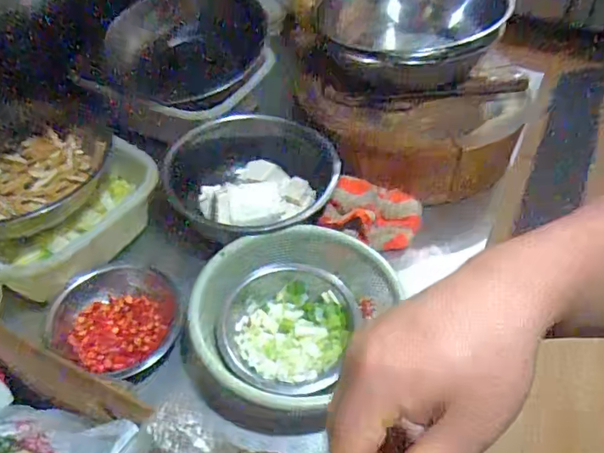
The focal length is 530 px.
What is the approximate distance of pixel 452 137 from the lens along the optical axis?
0.846 metres

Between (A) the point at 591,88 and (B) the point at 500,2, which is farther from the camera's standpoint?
(B) the point at 500,2

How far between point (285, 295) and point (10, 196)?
0.389 m

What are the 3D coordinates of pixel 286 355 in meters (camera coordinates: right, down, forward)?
(-0.018, 0.149, 0.611)

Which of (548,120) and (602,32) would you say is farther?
(548,120)

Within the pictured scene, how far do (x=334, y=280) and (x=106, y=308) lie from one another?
29.6cm

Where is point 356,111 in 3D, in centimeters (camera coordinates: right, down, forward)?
(8.7, -18.4, 85.4)

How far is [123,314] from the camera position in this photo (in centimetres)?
66.4

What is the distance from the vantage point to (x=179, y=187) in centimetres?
80.8

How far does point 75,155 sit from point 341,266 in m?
0.437

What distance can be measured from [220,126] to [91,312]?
34.8cm

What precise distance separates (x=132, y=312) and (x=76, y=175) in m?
0.217

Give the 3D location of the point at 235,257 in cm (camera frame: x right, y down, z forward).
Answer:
(-8.3, 3.9, 65.6)

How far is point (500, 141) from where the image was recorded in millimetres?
854

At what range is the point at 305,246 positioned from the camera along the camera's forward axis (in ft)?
2.225

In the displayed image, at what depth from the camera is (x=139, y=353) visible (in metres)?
0.624

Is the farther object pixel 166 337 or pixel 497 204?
pixel 497 204

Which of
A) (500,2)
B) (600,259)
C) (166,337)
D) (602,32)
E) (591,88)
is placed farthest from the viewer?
(500,2)

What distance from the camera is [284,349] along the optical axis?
2.023 feet

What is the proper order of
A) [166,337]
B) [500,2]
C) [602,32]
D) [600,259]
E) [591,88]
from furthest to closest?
[500,2]
[591,88]
[602,32]
[166,337]
[600,259]

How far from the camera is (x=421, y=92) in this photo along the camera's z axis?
85.4 cm

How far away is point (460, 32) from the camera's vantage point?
3.093 ft

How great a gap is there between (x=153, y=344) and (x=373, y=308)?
0.900ft
